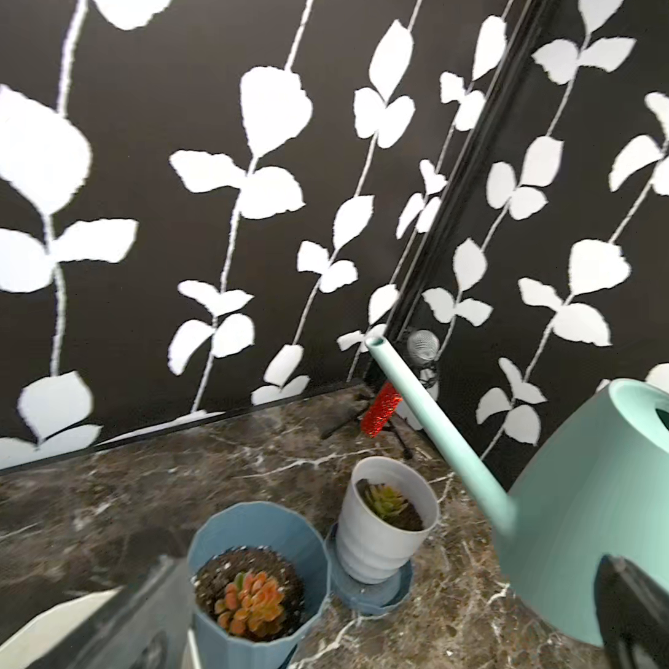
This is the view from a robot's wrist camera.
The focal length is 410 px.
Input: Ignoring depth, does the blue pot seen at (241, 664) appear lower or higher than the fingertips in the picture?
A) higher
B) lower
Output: B
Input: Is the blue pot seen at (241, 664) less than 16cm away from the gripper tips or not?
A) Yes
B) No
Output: B
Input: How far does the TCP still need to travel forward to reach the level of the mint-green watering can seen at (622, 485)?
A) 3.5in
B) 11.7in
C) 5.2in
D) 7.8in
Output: C
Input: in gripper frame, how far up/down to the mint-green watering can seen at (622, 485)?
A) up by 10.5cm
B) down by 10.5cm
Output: B
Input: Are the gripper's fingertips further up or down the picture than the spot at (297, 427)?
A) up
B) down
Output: B
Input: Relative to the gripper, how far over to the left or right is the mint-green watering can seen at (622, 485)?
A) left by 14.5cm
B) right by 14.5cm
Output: B
